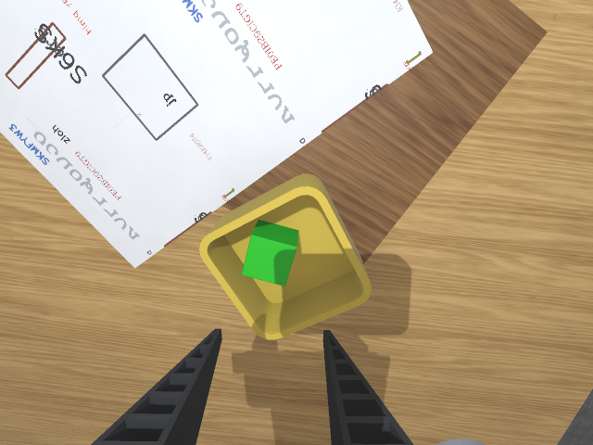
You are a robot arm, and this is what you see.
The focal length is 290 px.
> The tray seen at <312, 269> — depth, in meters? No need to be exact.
0.26 meters.
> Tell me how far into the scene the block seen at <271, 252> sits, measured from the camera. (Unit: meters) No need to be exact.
0.22 meters.
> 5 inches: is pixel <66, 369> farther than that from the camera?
Yep.
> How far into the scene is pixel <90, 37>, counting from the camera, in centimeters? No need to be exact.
20 centimeters.
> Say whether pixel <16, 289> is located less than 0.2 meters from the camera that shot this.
Nope.
